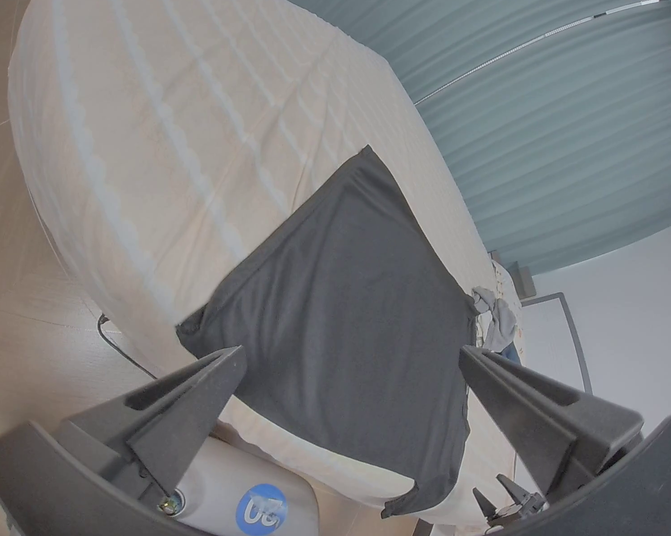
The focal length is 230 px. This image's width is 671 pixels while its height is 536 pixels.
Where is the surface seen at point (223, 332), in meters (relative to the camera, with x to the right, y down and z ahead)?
(-0.086, 0.051, 0.172)

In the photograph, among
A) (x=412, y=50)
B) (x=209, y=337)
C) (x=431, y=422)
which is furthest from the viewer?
(x=412, y=50)

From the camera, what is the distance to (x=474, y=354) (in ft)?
0.276

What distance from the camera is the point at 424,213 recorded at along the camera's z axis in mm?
587

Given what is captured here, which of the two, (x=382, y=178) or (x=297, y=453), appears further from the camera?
(x=382, y=178)

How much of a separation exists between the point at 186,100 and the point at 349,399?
352 mm

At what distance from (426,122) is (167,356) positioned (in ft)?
5.667

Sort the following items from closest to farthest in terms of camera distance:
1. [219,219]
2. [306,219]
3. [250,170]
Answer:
[219,219]
[250,170]
[306,219]

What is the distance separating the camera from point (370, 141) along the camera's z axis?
0.458 meters

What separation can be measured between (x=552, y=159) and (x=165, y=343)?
196.9 cm

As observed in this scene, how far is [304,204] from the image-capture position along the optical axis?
10.45 inches

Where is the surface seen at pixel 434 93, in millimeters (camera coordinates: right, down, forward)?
(636, -1118, 1182)

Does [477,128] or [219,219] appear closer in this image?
[219,219]

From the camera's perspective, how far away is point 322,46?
434 mm

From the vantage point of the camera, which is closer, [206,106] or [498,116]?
[206,106]

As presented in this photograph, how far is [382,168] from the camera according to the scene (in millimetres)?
421

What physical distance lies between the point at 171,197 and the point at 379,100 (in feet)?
2.292

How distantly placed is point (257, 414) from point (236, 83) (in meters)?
0.361

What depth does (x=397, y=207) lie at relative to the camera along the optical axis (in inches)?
17.20

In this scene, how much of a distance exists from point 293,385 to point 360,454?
13.5 cm

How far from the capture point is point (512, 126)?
3.569 feet

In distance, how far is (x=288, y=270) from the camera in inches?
8.88

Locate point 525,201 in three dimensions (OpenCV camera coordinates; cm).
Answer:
(136.6, -44.3, 133.9)
